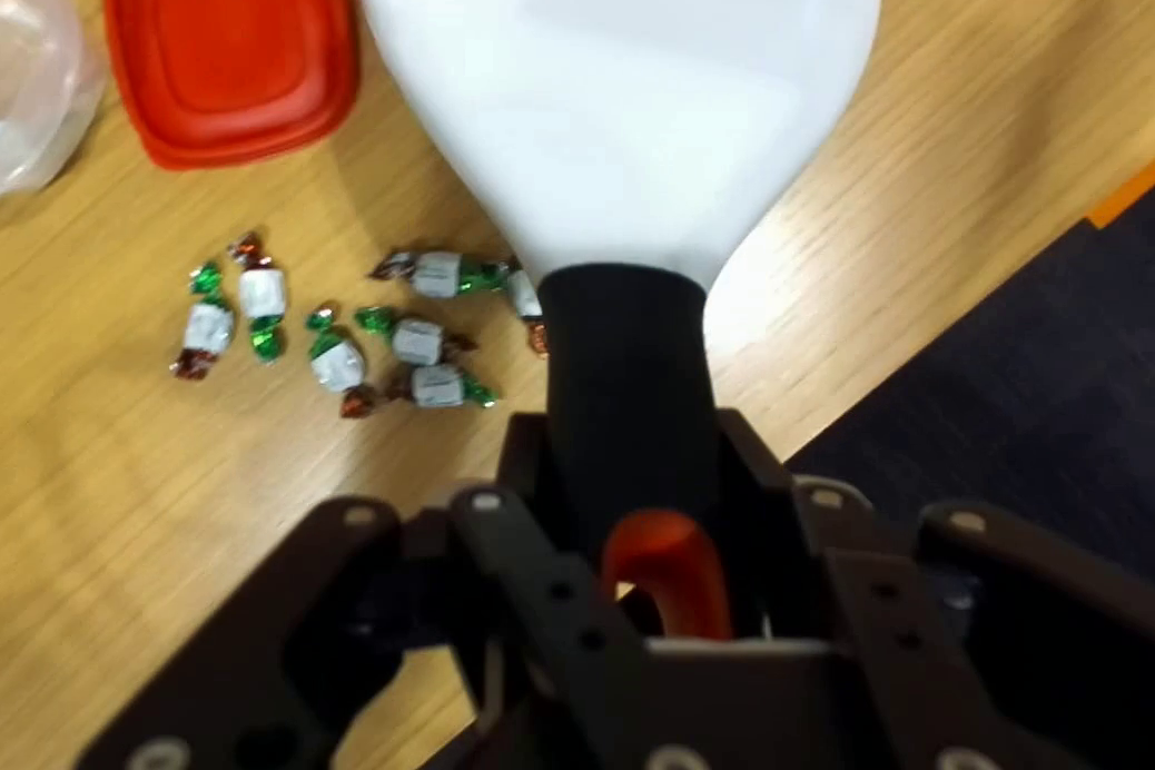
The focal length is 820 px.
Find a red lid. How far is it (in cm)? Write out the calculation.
Position in the image: (228, 59)
Endpoints: (112, 70), (359, 70)
Size in the image = 359 − 112 = 247 px
Physical size ≈ 11.7 cm
Distance from the camera = focal length × physical size / size in the image = 820 × 11.7 / 247 = 38.8 cm
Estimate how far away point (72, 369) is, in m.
0.404
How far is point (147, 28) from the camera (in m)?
0.385
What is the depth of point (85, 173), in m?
0.398
